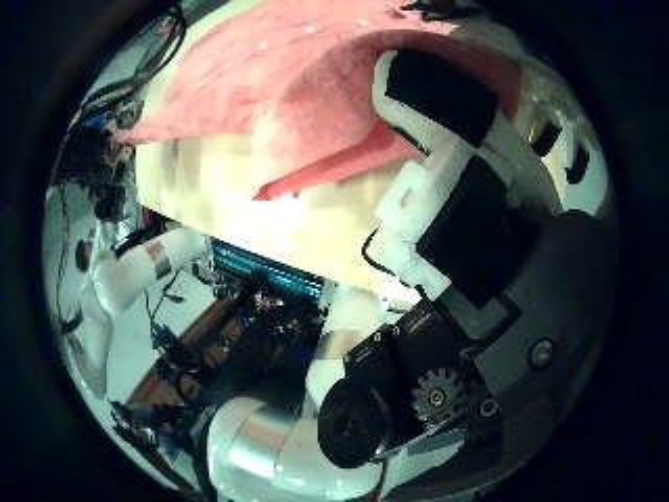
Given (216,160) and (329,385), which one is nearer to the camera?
(329,385)

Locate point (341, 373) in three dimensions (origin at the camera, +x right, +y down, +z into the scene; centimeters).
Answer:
(1.3, 13.7, 14.1)

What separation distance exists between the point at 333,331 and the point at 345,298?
65 mm

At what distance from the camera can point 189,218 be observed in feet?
0.954

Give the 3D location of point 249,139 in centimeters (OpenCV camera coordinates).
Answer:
(-12.0, -16.1, 19.1)

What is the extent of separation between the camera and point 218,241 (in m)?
0.357

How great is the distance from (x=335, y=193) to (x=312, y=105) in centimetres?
12.0

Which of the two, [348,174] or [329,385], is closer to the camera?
[329,385]

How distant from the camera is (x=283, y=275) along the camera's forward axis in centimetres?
34.4

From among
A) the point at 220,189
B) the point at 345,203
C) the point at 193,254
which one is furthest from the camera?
the point at 193,254

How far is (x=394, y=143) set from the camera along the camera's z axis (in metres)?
0.151

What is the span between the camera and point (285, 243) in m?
0.251

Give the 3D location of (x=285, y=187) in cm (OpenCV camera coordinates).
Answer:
(-5.8, -7.8, 19.6)

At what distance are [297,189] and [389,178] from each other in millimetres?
115

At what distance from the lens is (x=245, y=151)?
0.201 metres

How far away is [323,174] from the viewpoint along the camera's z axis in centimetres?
18.0

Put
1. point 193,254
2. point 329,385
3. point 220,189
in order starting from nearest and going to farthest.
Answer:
point 329,385, point 220,189, point 193,254

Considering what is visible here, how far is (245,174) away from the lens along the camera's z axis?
0.712ft

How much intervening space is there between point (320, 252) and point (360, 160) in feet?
0.462

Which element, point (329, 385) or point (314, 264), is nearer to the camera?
point (329, 385)

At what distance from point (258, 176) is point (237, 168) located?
46 millimetres

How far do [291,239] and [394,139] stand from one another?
0.650ft

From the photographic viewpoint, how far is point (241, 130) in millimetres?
180
